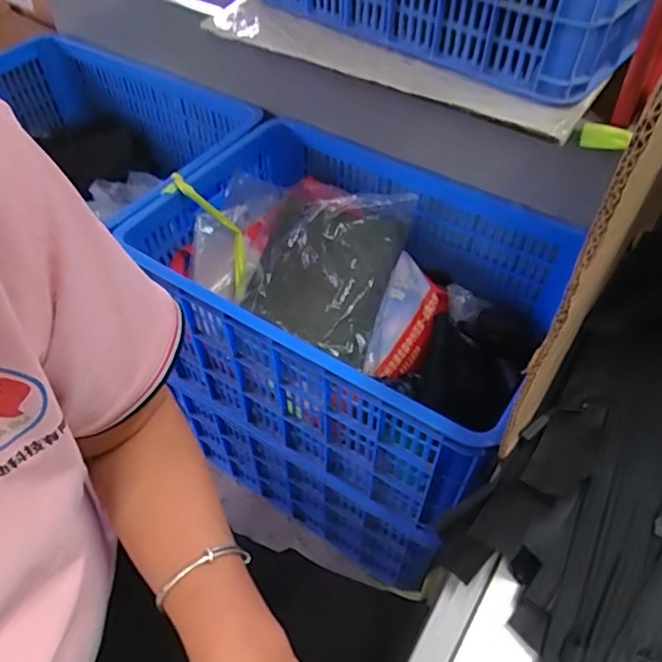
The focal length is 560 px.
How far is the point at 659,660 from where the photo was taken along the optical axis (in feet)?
1.01

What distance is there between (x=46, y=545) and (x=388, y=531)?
2.328 feet

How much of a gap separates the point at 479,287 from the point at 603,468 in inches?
25.25

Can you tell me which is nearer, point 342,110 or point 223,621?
point 223,621

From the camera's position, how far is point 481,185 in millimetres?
844

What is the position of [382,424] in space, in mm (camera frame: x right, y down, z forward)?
(66, 118, 713)

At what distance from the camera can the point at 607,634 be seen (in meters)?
0.32

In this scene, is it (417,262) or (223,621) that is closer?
(223,621)

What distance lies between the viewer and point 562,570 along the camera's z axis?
345mm

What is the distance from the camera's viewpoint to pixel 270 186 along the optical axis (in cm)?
102.3

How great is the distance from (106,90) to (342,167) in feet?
1.80

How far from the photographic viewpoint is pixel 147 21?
0.99 m

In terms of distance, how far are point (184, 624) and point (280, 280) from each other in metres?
0.60

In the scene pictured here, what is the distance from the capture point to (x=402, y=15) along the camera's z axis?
0.80 metres

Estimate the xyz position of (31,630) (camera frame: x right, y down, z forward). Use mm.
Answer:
(-167, 167, 314)

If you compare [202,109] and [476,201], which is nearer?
[476,201]

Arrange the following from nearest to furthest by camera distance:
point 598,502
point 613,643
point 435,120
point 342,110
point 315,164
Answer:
point 613,643, point 598,502, point 435,120, point 342,110, point 315,164

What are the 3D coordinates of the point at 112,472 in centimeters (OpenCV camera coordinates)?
(-15.0, 9.7, 38.7)

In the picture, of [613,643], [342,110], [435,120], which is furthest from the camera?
[342,110]

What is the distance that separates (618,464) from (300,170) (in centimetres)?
77.9

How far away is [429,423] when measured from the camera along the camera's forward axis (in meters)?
0.61

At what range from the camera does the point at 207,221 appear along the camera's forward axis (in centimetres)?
91.1

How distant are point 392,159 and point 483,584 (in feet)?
2.30
